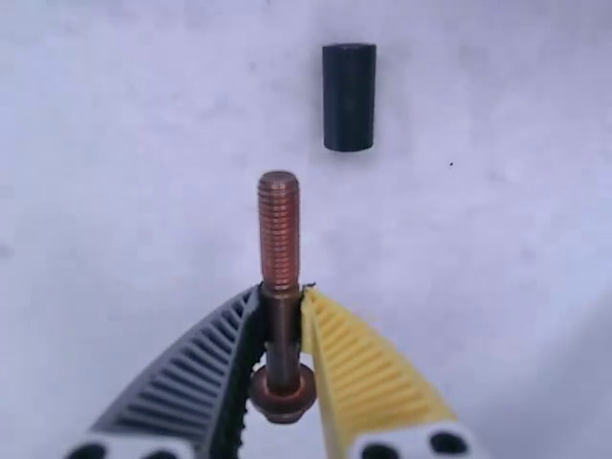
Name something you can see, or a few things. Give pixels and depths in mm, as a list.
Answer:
- copper bolt (278,239): 105 mm
- black sleeve (347,97): 145 mm

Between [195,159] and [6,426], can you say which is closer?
[195,159]

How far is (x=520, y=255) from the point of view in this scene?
19.6cm

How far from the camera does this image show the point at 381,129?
166 mm

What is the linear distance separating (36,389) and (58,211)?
0.093m

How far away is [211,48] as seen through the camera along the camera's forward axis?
0.493 feet

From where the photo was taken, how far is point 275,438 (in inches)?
8.96

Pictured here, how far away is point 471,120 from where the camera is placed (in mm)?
168

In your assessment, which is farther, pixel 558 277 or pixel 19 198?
pixel 558 277

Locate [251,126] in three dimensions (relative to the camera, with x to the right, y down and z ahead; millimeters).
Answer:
(-21, -39, 162)

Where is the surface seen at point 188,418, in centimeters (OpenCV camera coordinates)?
(-2.2, 3.5, 8.1)

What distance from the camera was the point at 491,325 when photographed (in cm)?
21.1

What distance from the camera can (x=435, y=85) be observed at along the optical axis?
0.162 m

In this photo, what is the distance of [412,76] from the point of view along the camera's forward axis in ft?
0.523

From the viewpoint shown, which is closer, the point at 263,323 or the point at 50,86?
the point at 263,323

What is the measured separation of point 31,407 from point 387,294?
0.583 ft

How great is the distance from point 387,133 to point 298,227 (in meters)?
0.078
